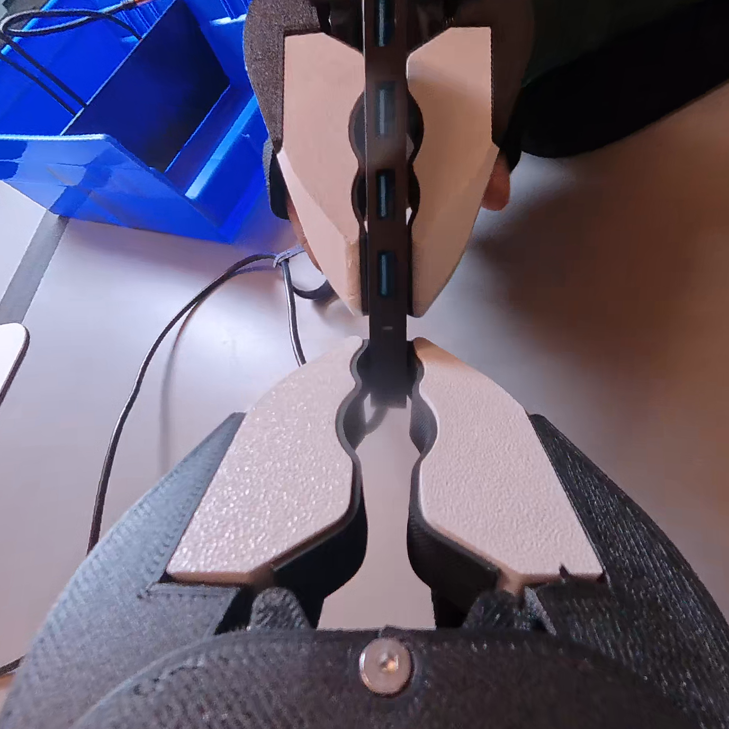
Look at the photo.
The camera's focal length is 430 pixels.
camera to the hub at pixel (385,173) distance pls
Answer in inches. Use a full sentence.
The hub at pixel (385,173) appears at a camera distance of 4.4 inches.
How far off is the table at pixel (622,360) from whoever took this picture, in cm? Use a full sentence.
The camera sees the table at pixel (622,360) at a depth of 18.6 centimeters.
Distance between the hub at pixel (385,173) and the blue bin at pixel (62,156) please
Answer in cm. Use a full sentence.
The hub at pixel (385,173) and the blue bin at pixel (62,156) are 28.7 centimeters apart.
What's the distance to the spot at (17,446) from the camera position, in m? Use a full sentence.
In this image, the depth of the spot at (17,446) is roughly 0.323 meters.
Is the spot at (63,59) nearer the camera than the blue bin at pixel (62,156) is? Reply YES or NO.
NO.
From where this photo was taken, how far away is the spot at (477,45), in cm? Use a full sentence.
The spot at (477,45) appears at a camera distance of 13.3 centimeters.
